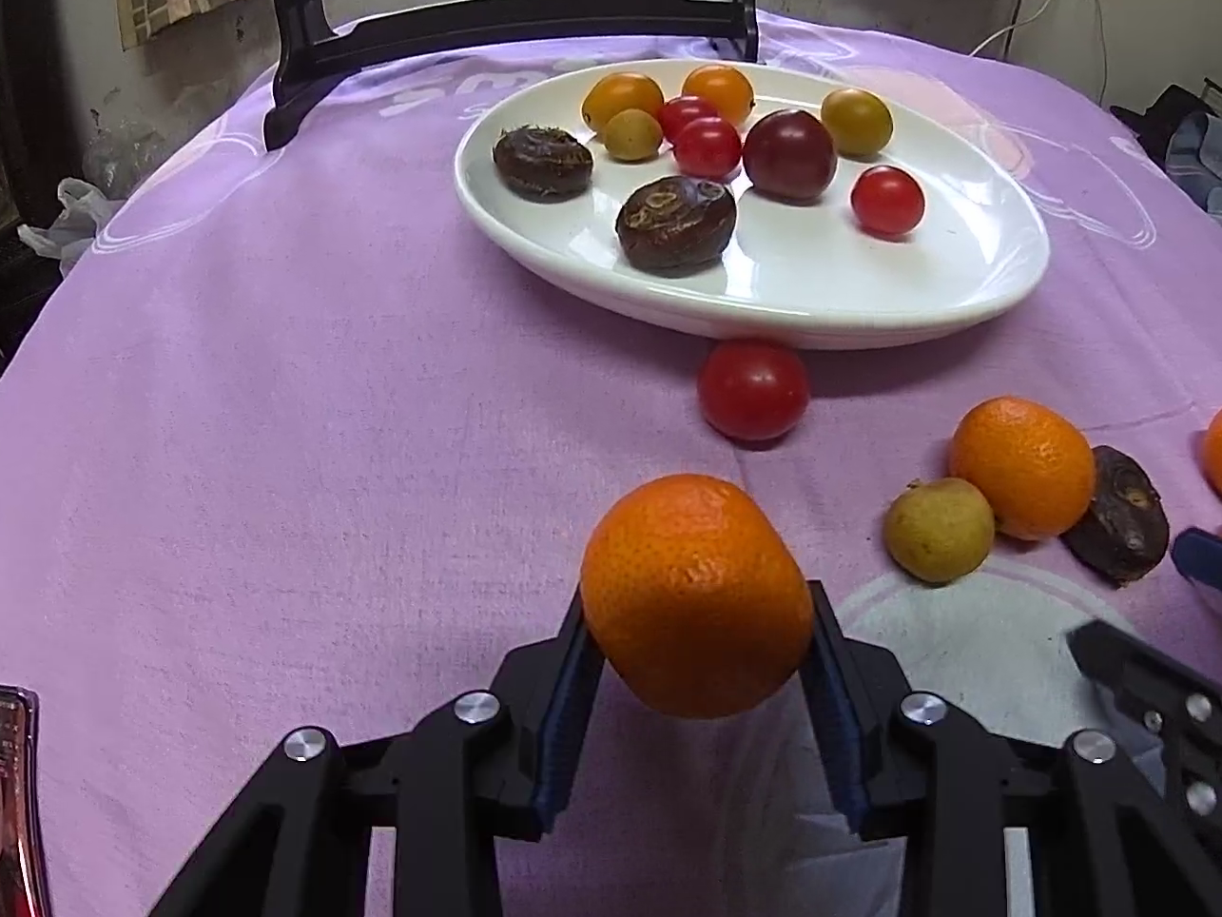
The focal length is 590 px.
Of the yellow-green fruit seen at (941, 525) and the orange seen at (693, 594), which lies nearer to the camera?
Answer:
The orange, by the look of it.
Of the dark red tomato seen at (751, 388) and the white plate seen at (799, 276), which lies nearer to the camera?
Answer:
The dark red tomato, by the look of it.
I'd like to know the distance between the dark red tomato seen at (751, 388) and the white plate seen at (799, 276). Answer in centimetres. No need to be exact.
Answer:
Around 8 centimetres, point to point.
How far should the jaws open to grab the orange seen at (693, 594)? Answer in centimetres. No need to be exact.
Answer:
4 centimetres
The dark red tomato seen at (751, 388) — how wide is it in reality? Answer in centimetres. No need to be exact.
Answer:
It's about 3 centimetres across.
